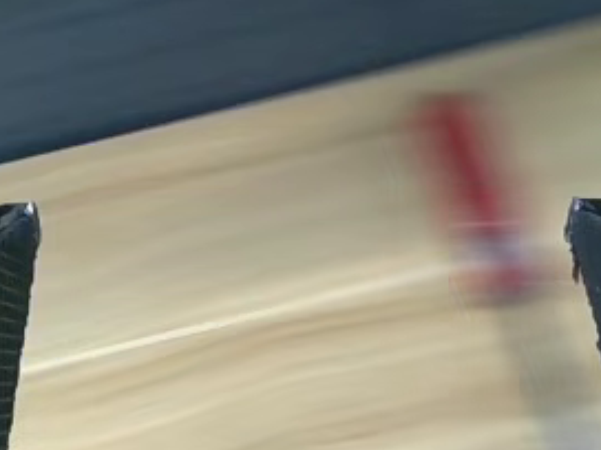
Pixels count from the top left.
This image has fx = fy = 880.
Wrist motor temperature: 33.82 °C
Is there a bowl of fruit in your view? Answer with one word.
No
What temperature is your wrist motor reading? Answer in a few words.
33.82 °C
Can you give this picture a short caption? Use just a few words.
Blurred wrist view of a tabletop
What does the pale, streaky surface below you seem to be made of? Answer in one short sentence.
It seems to be made of light-coloured wood.
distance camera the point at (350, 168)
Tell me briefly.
The camera is 34.7 cm from the point at (350, 168).
